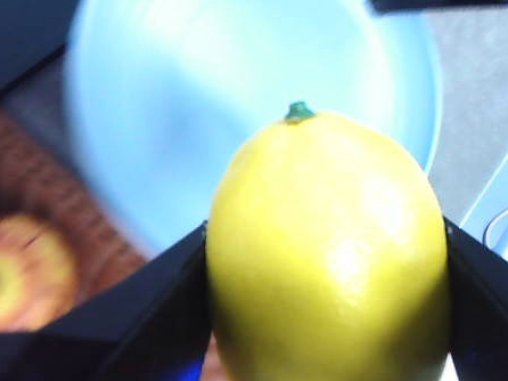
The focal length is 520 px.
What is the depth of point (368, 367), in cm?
9.2
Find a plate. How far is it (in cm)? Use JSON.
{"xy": [224, 13], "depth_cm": 28.7}
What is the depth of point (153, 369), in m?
0.09
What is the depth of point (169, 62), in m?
0.28
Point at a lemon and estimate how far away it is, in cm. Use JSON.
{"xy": [326, 243], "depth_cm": 9.2}
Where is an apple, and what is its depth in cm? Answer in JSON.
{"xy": [15, 264], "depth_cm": 25.9}
